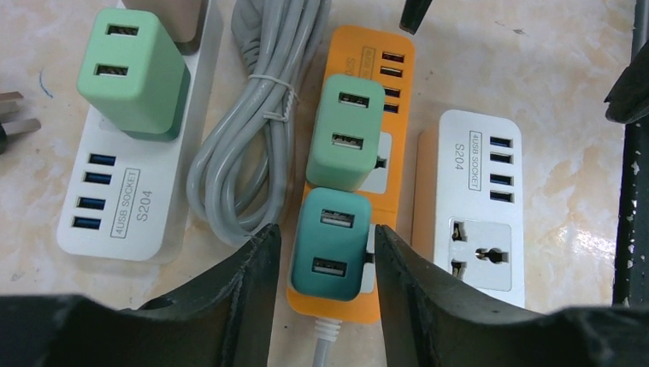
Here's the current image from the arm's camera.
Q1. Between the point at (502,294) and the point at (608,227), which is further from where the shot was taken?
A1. point at (608,227)

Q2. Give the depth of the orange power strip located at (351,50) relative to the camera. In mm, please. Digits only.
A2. 205

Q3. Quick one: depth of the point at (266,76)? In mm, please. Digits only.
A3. 190

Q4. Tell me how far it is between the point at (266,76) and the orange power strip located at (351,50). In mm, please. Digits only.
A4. 51

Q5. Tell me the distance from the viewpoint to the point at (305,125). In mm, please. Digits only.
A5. 226

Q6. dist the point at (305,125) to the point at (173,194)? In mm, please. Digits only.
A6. 87

